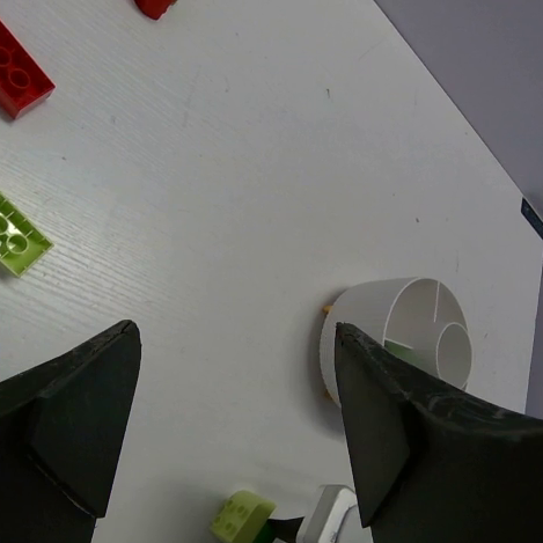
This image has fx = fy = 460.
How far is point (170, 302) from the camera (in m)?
0.37
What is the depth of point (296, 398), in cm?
44.9
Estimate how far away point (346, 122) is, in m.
0.52
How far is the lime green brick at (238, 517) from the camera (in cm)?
38.0
